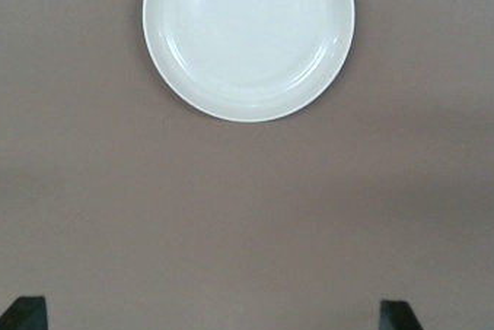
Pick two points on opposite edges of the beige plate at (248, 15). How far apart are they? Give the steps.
True span ~ 19.9 cm
Opposite edges: (142, 16), (354, 16)
Span in pixels = 354 - 142 = 212 px
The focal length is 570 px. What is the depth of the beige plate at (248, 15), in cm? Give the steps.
Depth = focal length * true span / span in pixels = 570 * 19.9 / 212 = 53.5 cm
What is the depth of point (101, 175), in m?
0.585
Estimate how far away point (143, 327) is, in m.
0.627
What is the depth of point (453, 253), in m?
0.611
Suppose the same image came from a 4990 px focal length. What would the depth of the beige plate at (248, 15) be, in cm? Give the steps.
Depth = focal length * true span / span in pixels = 4990 * 19.9 / 212 = 468.4 cm
